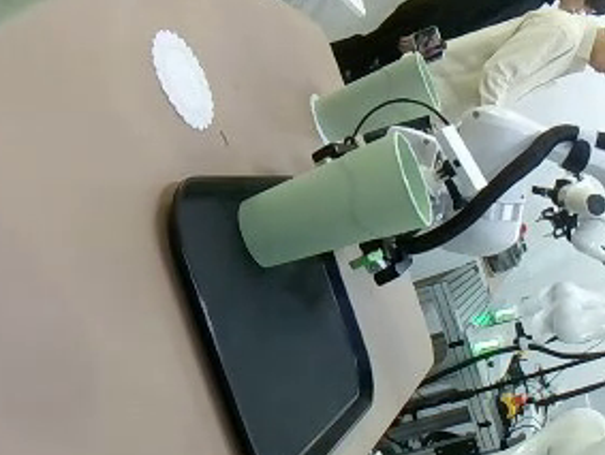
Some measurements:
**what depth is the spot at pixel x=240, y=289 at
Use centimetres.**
68.1 cm

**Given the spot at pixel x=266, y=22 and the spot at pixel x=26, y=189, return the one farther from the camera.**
the spot at pixel x=266, y=22

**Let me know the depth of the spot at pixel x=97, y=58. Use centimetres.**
58.5 cm

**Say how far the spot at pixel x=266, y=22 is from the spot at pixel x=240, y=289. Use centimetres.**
54.8 cm

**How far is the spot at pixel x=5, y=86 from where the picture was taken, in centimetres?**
45.2 cm

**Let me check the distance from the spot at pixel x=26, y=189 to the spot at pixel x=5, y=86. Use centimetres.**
7.1 cm

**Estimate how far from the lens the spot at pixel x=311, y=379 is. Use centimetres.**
76.0 cm

